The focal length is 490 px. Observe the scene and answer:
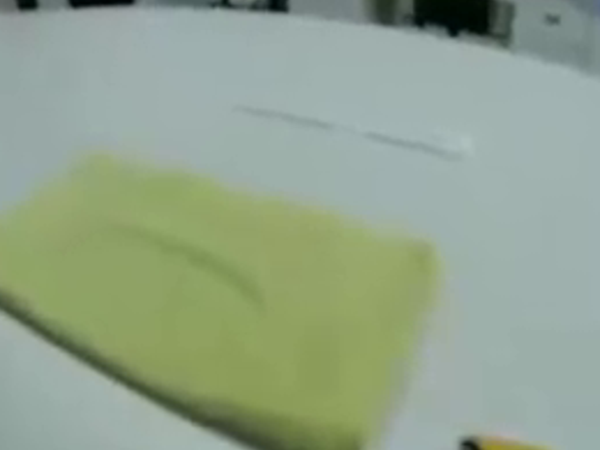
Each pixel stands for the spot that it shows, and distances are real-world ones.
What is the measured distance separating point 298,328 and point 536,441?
17.9 cm

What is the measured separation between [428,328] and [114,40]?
944 mm

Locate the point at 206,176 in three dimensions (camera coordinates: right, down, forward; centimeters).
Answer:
(-9.4, -4.9, 48.3)

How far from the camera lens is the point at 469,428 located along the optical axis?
0.268 m

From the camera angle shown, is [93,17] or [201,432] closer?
[201,432]

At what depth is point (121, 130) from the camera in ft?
1.892

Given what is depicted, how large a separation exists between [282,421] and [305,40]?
846mm

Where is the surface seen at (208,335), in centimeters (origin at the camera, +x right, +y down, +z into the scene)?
(-5.9, 7.4, 31.4)

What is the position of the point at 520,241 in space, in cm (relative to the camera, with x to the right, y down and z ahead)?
(21.0, 1.6, 42.5)

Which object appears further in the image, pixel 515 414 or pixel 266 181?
pixel 266 181

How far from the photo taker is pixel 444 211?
0.459 meters

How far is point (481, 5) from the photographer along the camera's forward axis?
301.4cm

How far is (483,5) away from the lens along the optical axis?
3.005m

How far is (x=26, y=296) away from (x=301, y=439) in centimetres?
22.9

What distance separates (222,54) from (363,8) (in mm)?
1775

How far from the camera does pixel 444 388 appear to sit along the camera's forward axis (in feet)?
0.958

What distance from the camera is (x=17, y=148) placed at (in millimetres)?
532

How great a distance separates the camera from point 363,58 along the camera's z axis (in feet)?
2.806

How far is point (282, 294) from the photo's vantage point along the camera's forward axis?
0.346 meters

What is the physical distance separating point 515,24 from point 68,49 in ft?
6.685

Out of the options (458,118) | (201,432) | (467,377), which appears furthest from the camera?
(458,118)

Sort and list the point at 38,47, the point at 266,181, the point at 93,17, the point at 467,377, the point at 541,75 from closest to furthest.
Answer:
1. the point at 467,377
2. the point at 266,181
3. the point at 541,75
4. the point at 38,47
5. the point at 93,17

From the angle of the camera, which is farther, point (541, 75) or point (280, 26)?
point (280, 26)
